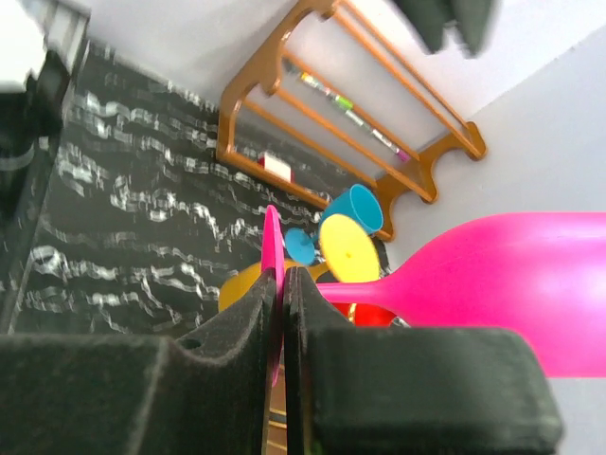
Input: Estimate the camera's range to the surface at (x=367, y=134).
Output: Around 80.1cm
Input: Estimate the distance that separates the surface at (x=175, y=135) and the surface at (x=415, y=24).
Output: Around 45.4cm
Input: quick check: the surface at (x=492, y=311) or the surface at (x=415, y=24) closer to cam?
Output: The surface at (x=492, y=311)
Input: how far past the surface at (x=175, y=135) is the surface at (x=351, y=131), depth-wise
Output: Around 17.3cm
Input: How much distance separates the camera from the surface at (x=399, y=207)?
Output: Around 95.5cm
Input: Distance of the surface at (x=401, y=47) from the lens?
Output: Around 69.9cm
